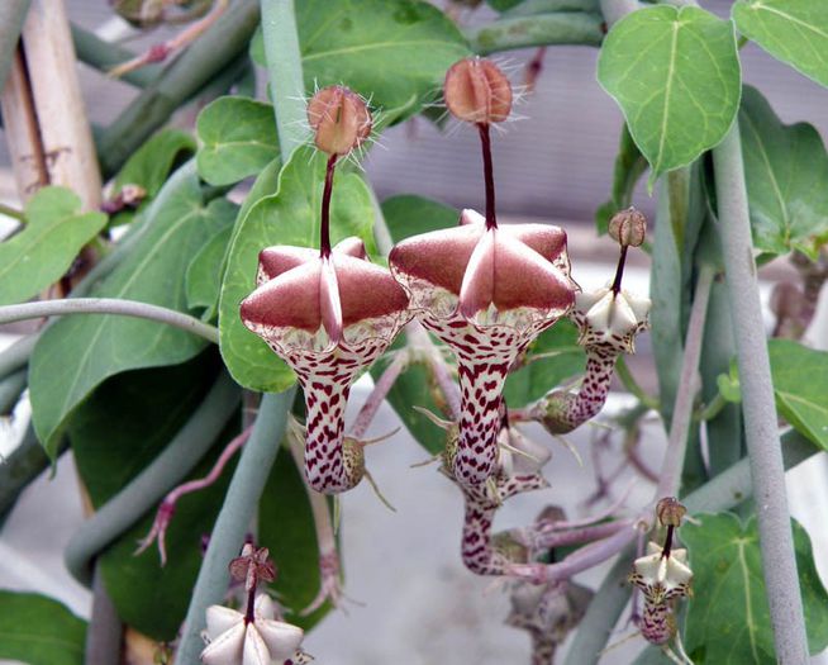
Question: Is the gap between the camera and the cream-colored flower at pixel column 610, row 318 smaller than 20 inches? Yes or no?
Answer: yes

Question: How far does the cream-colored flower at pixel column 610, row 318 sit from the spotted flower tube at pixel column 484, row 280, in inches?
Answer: around 1.6 inches

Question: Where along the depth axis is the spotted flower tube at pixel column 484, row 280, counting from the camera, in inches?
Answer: around 7.8 inches

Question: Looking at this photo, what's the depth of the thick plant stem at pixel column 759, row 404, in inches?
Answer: around 9.4 inches

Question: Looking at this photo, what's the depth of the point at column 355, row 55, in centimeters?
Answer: around 29.2 centimeters

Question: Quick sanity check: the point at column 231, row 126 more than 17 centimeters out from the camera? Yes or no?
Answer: yes

